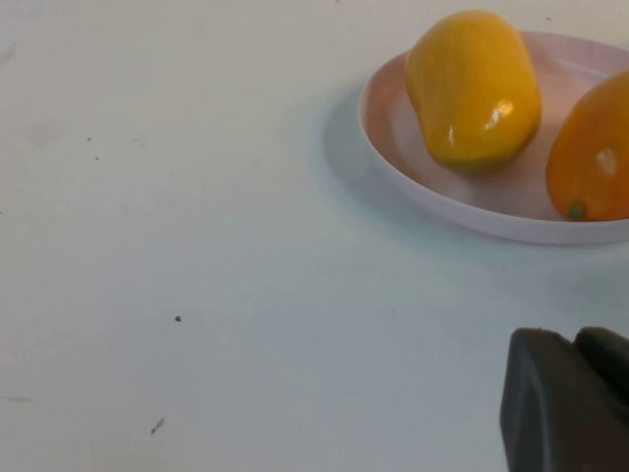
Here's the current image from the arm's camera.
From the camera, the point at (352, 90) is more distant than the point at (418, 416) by 6.5 inches.
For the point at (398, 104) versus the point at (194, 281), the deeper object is the point at (398, 104).
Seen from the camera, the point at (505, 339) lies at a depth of 10.6 inches.
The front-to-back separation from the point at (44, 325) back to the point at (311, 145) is 3.5 inches.
